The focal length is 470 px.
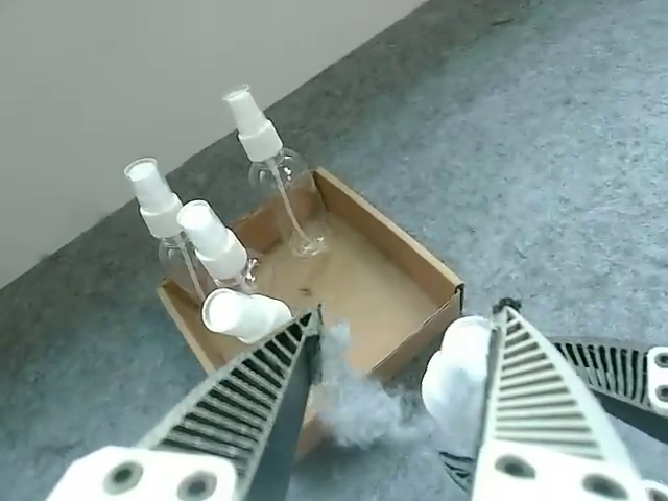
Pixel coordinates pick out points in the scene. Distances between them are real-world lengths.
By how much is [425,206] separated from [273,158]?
0.436 feet

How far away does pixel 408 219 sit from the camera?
0.36 m

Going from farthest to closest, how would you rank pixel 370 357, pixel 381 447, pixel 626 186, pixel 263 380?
1. pixel 626 186
2. pixel 370 357
3. pixel 381 447
4. pixel 263 380

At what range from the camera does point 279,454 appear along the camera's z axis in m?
0.10

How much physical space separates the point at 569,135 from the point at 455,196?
102 millimetres

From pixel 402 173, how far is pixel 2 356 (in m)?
0.36

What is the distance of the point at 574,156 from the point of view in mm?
355

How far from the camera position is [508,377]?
9.8cm

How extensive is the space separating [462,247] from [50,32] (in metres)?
0.34

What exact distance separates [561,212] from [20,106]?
40.6cm

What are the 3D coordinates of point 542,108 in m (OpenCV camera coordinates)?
(0.171, -0.116, 0.387)

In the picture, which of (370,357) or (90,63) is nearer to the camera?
(370,357)

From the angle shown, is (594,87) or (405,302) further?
(594,87)

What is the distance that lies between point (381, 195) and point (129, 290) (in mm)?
220

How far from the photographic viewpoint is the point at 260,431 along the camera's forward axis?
0.299 ft

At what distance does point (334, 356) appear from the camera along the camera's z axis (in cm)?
12.9

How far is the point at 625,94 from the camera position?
1.230 feet

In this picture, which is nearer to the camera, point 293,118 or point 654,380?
point 654,380

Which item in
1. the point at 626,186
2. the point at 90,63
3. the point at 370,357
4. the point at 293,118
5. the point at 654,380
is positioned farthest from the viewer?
the point at 293,118

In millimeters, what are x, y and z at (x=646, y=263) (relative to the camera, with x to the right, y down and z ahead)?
(199, 9, 300)

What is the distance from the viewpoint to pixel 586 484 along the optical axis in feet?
0.23

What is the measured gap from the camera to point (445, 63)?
0.44 m

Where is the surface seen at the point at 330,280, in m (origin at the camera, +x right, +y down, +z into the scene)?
(-0.002, 0.022, 0.346)
